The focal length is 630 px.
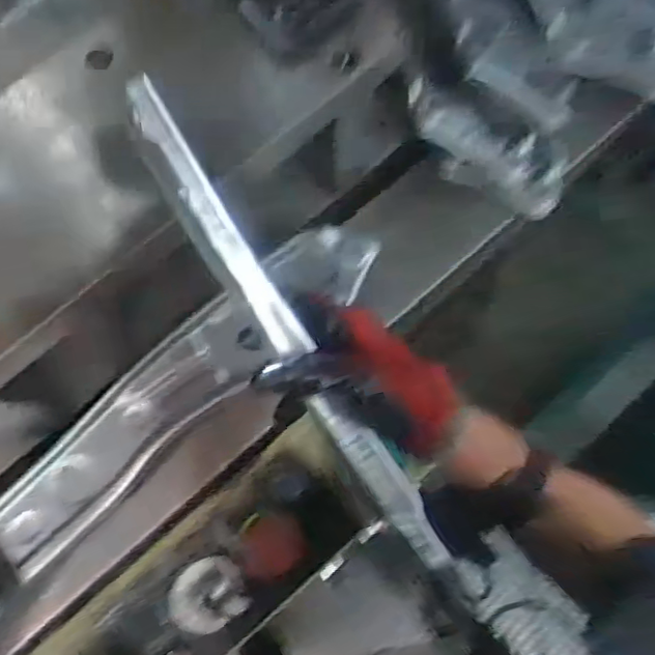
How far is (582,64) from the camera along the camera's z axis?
0.587m

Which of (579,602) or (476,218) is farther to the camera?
(476,218)

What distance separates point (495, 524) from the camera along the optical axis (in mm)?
453

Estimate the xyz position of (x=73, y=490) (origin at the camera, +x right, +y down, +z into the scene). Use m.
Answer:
(-0.238, 0.153, 0.590)

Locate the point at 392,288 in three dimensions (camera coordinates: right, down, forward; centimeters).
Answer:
(9.5, -5.7, 92.7)

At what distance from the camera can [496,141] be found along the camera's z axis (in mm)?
594

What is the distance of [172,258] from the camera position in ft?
1.548

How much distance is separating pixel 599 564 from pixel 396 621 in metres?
0.290

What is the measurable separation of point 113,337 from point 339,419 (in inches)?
9.91

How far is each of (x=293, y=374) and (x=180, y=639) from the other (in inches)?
14.97

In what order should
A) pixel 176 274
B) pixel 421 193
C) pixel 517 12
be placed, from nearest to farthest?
1. pixel 176 274
2. pixel 517 12
3. pixel 421 193

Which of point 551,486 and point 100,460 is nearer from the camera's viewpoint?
point 551,486

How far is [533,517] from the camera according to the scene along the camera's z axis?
0.441 meters

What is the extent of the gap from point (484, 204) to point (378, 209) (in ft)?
0.778

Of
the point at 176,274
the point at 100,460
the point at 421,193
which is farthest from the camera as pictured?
the point at 421,193

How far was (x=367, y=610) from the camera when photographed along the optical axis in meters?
0.674

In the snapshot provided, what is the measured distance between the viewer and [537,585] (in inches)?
17.93

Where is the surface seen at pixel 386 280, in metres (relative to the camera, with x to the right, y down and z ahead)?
(0.086, -0.069, 0.924)

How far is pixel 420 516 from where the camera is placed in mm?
404

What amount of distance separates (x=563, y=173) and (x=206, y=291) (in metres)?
0.410

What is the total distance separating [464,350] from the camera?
84.3 cm

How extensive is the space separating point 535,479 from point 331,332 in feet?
0.568

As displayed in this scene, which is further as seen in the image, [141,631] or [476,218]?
[476,218]
